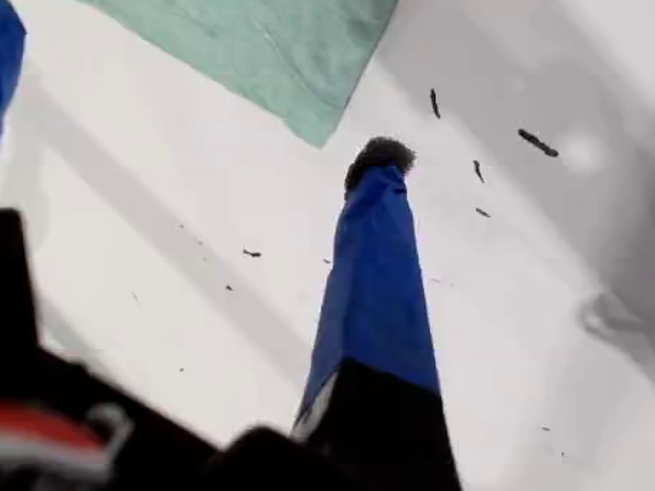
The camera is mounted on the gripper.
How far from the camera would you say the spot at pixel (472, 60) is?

The spot at pixel (472, 60) lies at roughly 23.2 centimeters from the camera.

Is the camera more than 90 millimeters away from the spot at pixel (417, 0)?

yes

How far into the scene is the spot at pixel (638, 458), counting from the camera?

The spot at pixel (638, 458) has a depth from the camera of 26.8 centimeters.

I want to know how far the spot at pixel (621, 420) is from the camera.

Measured from the camera, the spot at pixel (621, 420) is 26.5 centimeters away.

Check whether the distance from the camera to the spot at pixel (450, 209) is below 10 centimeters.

no

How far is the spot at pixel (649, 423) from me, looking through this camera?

The spot at pixel (649, 423) appears at a camera distance of 25.9 centimeters.

